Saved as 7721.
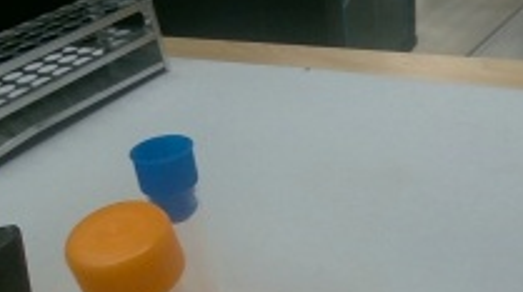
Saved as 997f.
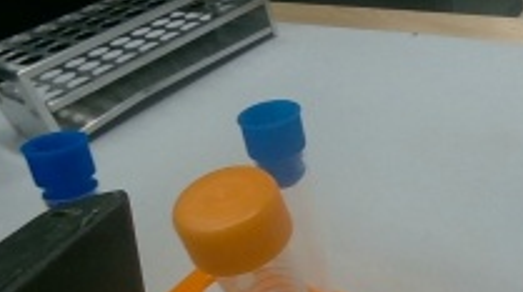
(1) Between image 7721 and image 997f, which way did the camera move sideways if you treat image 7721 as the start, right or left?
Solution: left
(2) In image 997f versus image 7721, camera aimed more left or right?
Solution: left
